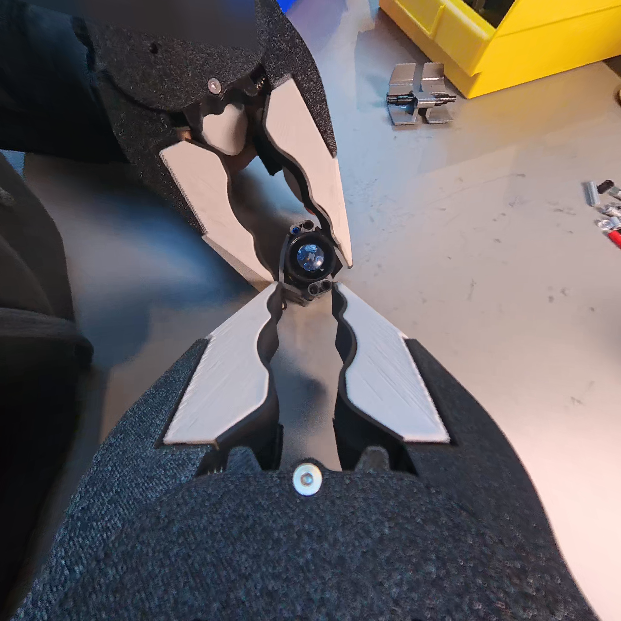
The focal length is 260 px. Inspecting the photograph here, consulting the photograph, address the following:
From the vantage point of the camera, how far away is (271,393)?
7.4 cm

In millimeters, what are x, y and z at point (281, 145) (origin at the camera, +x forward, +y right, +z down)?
(134, -15, -85)

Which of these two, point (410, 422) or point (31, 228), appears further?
point (31, 228)

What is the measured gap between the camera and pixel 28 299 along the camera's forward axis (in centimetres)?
13.8

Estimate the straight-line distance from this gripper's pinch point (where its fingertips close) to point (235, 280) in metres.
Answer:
0.063

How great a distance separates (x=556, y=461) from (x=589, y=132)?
29.6 centimetres

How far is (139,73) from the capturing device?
108 mm

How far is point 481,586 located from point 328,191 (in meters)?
0.154

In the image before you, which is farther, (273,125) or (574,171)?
(574,171)

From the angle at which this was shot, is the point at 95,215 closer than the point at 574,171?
Yes

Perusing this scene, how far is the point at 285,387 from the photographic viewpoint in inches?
6.31

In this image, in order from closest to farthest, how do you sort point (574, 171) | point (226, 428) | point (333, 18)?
point (226, 428) < point (574, 171) < point (333, 18)

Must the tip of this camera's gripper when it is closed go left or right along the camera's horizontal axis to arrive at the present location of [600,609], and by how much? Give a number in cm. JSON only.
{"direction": "right", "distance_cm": 13.9}

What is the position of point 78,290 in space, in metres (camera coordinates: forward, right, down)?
(0.181, -0.161, -0.014)

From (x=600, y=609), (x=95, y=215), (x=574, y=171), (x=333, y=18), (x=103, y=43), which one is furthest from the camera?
(x=333, y=18)

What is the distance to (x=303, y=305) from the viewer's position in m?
0.176

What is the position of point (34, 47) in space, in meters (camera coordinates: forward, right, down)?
(0.170, -0.180, -0.172)

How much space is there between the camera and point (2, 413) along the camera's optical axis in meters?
0.118

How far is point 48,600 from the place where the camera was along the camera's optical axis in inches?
1.59

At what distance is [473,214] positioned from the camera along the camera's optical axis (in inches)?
8.22

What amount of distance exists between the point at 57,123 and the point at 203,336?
0.710 ft

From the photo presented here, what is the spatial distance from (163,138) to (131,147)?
1.4cm

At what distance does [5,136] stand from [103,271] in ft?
0.527

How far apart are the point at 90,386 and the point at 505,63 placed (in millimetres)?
414

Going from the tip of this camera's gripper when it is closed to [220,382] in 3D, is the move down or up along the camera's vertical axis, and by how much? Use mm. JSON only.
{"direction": "down", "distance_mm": 36}

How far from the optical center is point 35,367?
13.0 centimetres

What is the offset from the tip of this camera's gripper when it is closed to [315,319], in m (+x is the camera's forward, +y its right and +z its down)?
(0.023, 0.004, 0.020)
